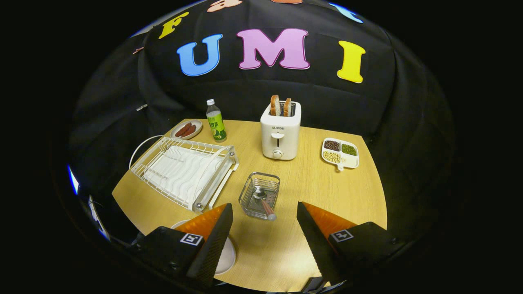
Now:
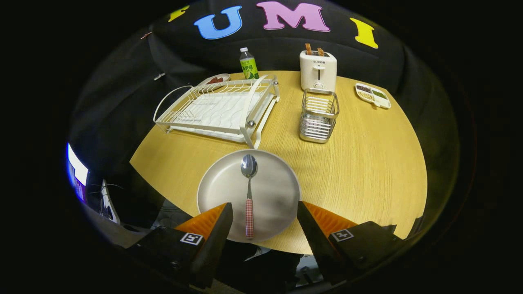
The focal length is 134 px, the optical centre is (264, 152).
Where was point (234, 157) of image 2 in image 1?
hidden
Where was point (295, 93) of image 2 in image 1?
[256, 157]
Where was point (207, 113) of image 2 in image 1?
[174, 172]
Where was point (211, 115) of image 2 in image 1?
[176, 176]
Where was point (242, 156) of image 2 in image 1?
hidden
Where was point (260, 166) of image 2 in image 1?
hidden
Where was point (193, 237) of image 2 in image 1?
on the gripper
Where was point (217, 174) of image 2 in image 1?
hidden
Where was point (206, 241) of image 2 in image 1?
on the gripper
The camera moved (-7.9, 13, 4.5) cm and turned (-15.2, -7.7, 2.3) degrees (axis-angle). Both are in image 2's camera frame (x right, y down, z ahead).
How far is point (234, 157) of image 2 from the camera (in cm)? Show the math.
Same point in image 1: hidden, so can't triangulate
Estimated depth ≈ 28.8 cm
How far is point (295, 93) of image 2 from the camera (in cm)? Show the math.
Same point in image 1: (256, 157)
Lens distortion: too large to triangulate
Estimated depth ≈ 41.3 cm
